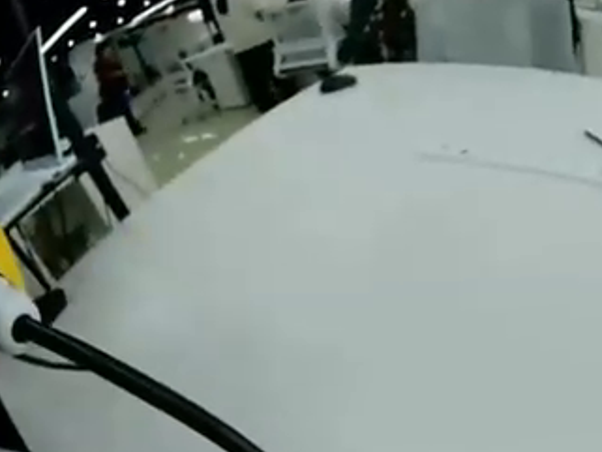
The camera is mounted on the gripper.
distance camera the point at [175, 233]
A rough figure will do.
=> 55 cm
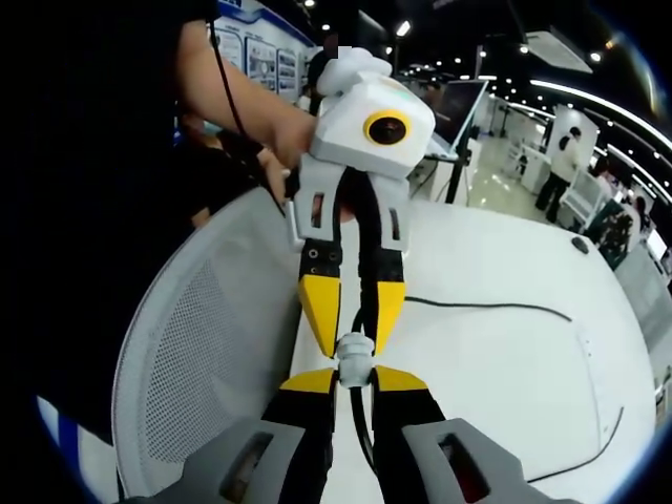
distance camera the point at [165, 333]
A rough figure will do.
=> 16 cm
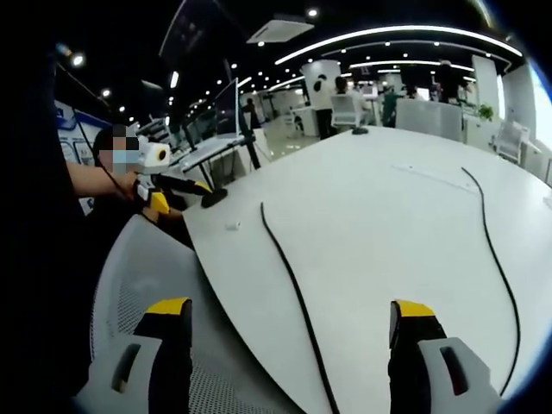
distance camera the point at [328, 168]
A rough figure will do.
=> 57 cm
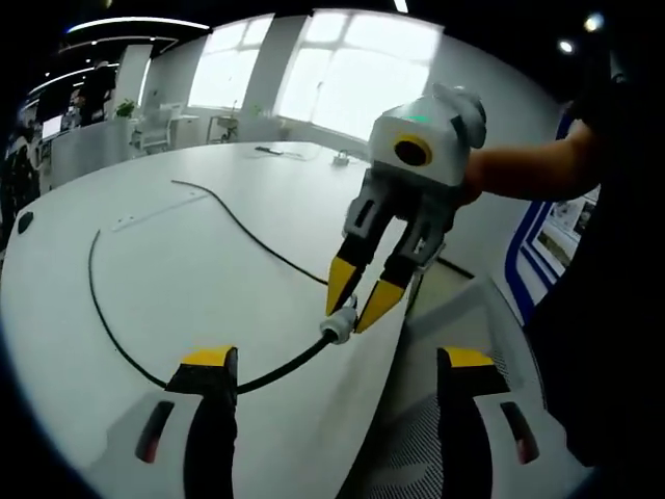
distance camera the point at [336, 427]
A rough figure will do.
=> 19 cm
